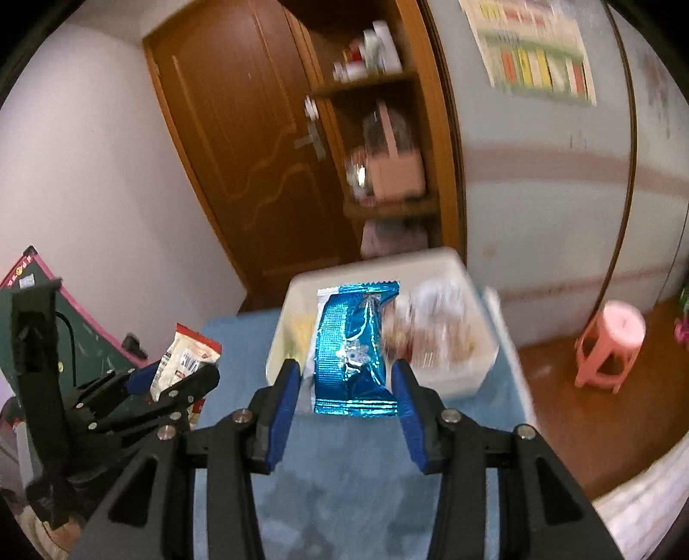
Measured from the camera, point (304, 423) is 365 mm away.
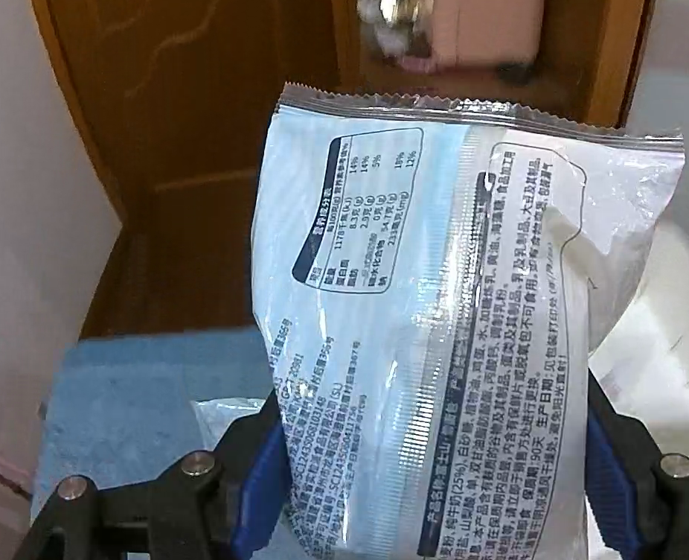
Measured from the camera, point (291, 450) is 95 mm away.
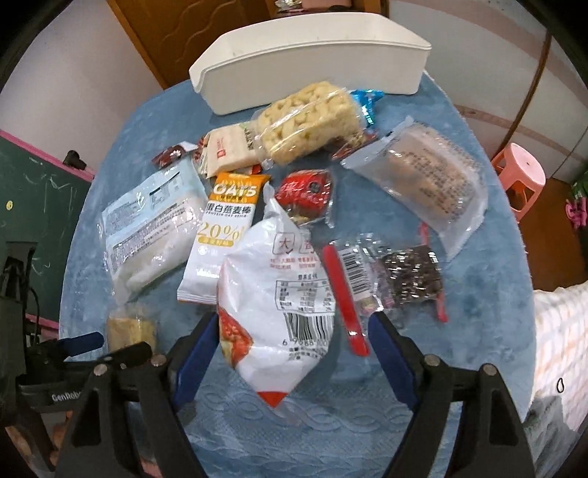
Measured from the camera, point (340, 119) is 149 mm away.
